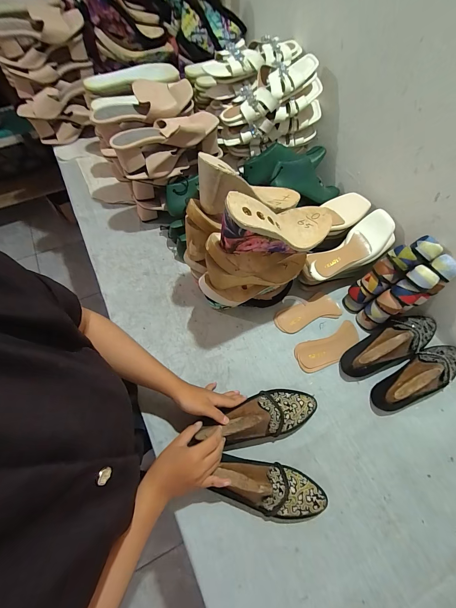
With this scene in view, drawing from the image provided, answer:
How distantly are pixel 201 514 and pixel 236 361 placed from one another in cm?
28.4

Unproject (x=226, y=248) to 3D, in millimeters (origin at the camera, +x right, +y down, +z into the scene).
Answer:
(-3, -89, 432)

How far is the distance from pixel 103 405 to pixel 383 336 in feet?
1.876

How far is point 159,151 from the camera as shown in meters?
0.599

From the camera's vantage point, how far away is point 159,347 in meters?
0.619

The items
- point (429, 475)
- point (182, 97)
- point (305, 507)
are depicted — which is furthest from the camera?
point (182, 97)

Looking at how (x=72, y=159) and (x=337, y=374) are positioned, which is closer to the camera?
(x=337, y=374)

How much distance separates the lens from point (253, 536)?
474mm

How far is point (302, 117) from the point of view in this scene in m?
0.688

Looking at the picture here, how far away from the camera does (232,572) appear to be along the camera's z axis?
45.2 centimetres

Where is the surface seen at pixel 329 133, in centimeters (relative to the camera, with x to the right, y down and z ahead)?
(27.5, -46.1, 73.8)

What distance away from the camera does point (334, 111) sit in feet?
2.256

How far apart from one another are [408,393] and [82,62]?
1.178 m

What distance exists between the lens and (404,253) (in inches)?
21.36

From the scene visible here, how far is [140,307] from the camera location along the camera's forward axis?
654 mm

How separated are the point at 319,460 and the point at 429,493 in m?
0.209

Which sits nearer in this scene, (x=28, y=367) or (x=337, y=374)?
(x=28, y=367)

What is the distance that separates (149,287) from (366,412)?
0.571m

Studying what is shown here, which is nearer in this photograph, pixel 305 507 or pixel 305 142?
pixel 305 507

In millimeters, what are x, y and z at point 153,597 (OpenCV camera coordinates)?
(-275, 1084, 1007)

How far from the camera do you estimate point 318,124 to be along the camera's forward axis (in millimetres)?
727

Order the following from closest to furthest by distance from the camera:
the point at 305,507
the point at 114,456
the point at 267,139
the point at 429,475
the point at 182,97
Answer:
the point at 114,456 → the point at 305,507 → the point at 429,475 → the point at 182,97 → the point at 267,139
